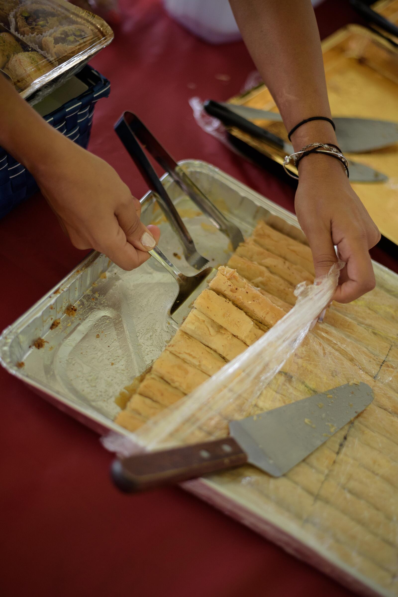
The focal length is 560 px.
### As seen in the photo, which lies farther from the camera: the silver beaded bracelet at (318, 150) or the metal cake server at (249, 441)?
The silver beaded bracelet.

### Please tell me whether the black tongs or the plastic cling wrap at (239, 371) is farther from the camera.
The black tongs.

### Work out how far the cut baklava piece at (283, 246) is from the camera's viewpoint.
Around 63.1 cm.

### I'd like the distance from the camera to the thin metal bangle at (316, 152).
Around 56.9 cm.

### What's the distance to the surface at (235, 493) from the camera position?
Around 45.1 cm.

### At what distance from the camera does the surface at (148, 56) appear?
Around 80.3 cm.

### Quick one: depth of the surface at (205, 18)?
Around 80.8 cm.

